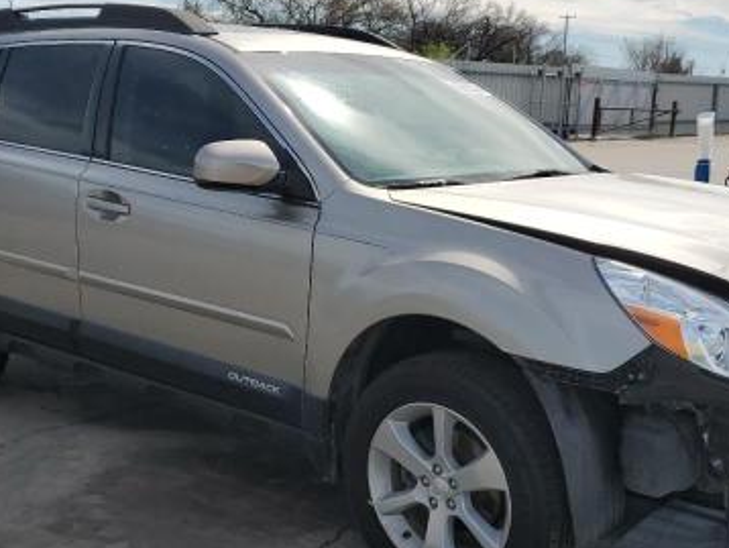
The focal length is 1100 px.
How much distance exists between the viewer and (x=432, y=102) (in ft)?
14.6

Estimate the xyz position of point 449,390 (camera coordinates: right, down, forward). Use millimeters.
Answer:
(248, 341, 3213)

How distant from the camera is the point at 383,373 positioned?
3429mm

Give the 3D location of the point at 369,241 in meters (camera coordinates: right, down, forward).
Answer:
(0.02, -0.10, 3.46)

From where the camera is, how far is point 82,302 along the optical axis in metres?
4.48

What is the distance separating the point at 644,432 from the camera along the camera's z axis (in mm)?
3047

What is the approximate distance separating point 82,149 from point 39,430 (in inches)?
53.1

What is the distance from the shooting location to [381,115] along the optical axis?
4117mm

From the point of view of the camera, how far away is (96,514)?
13.3 feet

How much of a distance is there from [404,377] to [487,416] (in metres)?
0.33

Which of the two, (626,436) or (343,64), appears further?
(343,64)

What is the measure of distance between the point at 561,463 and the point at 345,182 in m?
1.17

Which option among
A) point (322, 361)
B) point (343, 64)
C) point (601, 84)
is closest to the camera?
point (322, 361)

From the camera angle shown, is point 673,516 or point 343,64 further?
point 343,64

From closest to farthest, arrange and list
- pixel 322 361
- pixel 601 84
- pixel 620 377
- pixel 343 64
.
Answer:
pixel 620 377
pixel 322 361
pixel 343 64
pixel 601 84

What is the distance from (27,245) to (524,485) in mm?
2606

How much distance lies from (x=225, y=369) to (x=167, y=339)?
0.32m

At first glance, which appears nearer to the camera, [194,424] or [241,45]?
[241,45]

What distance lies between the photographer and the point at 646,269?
3.01 meters

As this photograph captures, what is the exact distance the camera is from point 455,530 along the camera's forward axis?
3.36m

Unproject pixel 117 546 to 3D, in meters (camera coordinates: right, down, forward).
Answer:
(-0.86, 0.95, 3.78)

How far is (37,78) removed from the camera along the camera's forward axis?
4.90 m

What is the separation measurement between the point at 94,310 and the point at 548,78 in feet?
110
